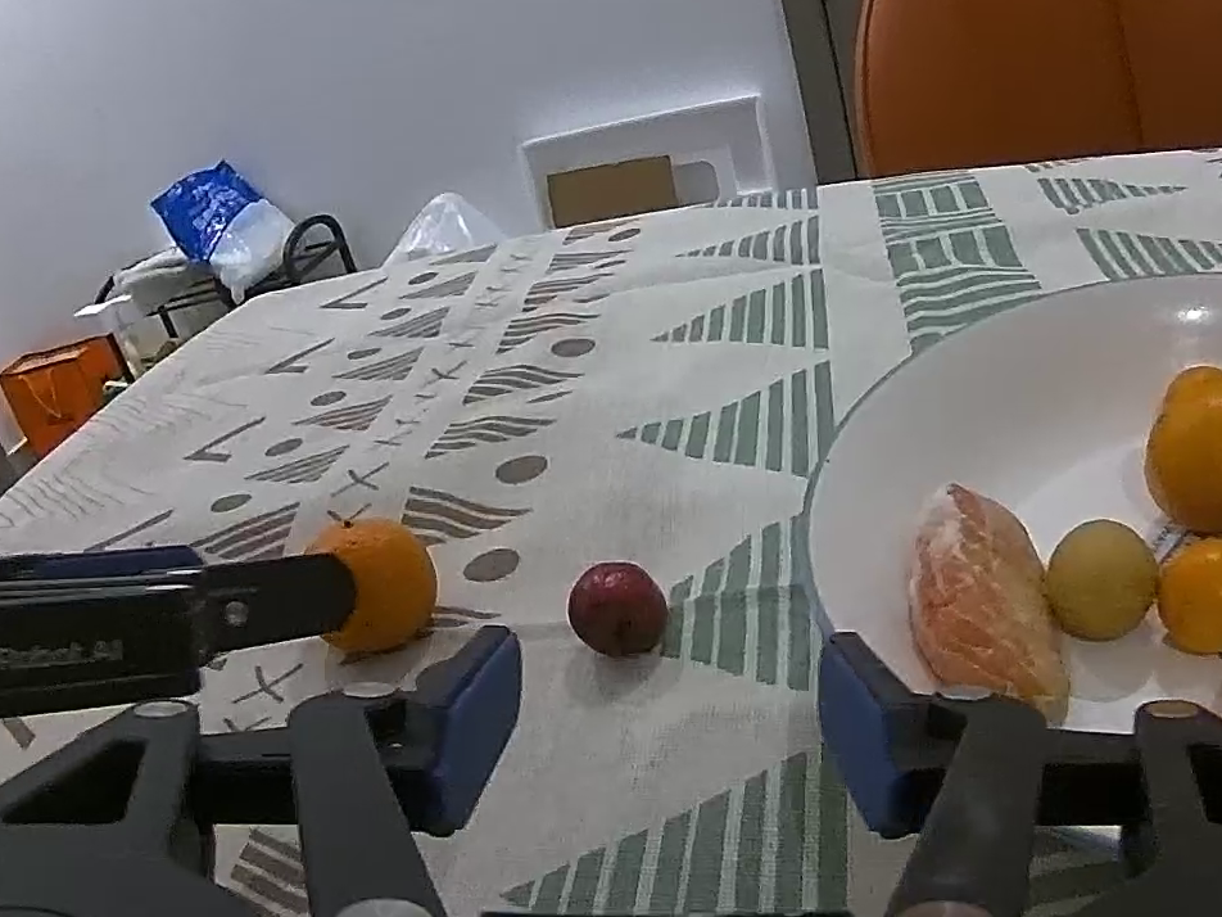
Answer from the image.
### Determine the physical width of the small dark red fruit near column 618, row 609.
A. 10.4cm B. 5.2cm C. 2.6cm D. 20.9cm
C

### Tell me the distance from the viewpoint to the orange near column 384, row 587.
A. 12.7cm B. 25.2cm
B

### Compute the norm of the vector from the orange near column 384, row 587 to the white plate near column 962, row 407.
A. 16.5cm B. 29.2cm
A

